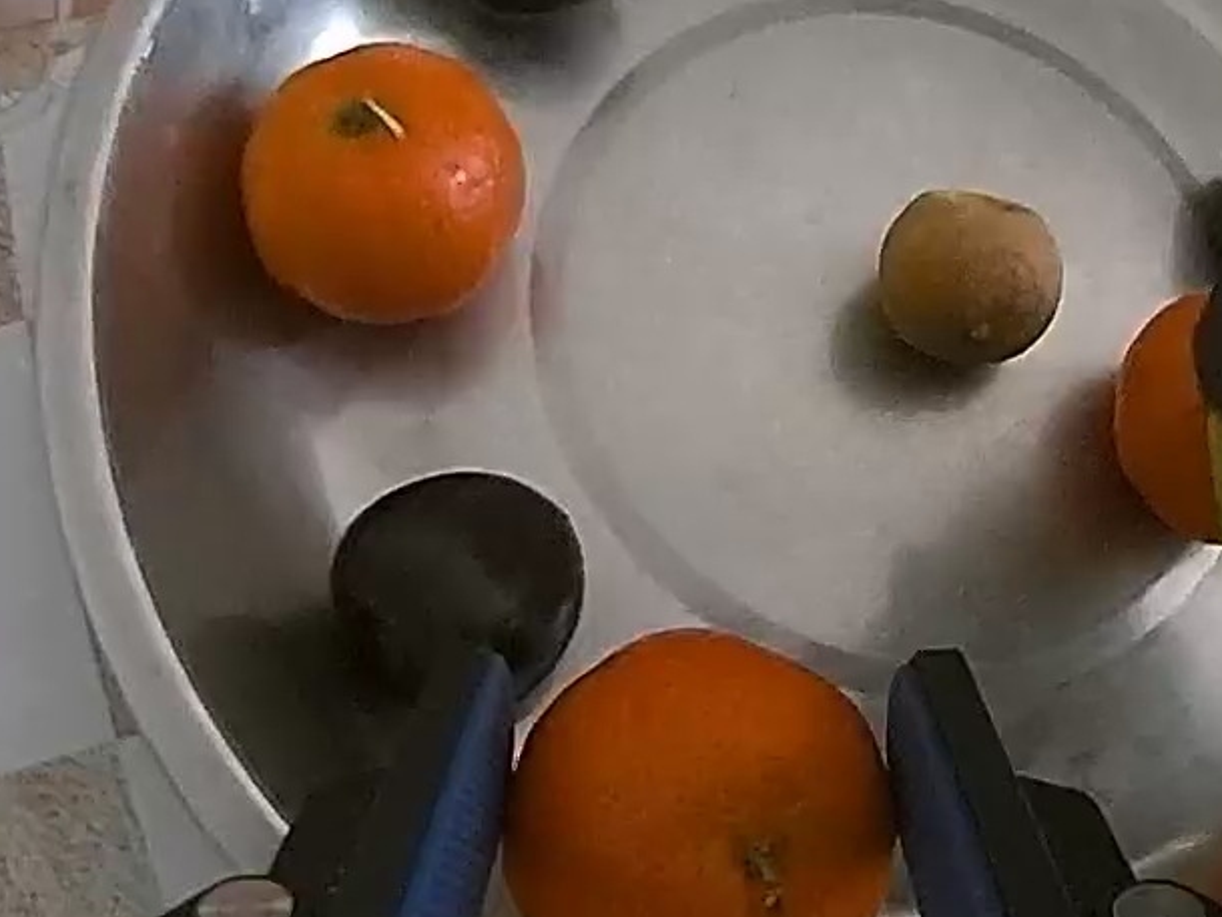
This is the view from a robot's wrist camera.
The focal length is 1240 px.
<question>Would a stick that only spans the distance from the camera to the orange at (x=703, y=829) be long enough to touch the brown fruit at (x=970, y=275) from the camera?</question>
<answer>No.</answer>
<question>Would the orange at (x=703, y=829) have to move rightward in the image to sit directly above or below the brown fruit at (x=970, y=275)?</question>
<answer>Yes.</answer>
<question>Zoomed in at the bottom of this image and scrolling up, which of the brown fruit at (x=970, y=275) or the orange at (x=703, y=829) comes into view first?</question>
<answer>The orange.</answer>
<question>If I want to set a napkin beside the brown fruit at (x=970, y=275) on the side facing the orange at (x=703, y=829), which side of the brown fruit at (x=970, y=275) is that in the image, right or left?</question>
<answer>Left.</answer>
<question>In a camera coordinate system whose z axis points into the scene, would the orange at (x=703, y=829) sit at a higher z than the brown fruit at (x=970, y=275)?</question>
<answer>No.</answer>
